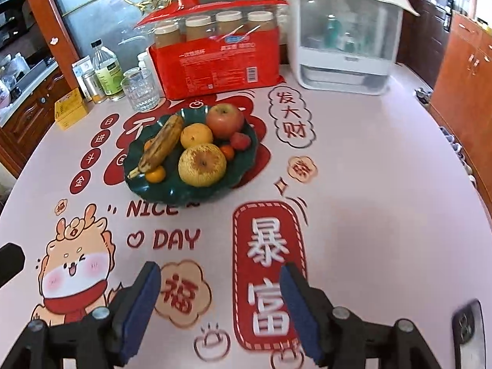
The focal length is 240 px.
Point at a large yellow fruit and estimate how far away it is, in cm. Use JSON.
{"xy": [202, 163], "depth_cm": 34.0}
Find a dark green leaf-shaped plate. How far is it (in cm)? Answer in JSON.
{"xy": [172, 191], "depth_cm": 37.9}
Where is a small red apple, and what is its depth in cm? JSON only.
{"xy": [224, 119], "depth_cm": 38.4}
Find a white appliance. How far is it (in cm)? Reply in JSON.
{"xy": [345, 17], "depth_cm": 33.2}
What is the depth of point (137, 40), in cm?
56.5
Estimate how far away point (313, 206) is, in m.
0.33
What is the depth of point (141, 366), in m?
0.24
